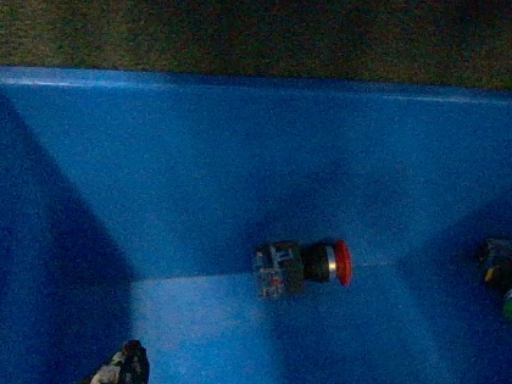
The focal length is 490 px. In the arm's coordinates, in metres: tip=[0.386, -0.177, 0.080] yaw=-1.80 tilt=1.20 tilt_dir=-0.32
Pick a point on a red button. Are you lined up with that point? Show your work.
Red button: at (305, 267)
Where the gripper would land if lowered vertically: below the picture
Offset right in the picture ≈ 0.036 m
Offset up in the picture ≈ 0.179 m
Picture right, in the arm's axes = (cos(yaw), sin(yaw)) = (cos(-1.80), sin(-1.80)) = (-0.227, -0.974)
Picture up, in the arm's axes = (-sin(yaw), cos(yaw)) = (0.974, -0.227)
Move = offset right × picture right + offset up × picture up = 0.036 × (-0.227, -0.974) + 0.179 × (0.974, -0.227) = (0.166, -0.076) m
New position = tip + move = (0.386, -0.177) + (0.166, -0.076) = (0.552, -0.253) m
Length of the move = √(0.166² + (-0.076)²) = 0.183 m
Lined up (within 0.02 m)? 0.183 ≥ 0.02, so no
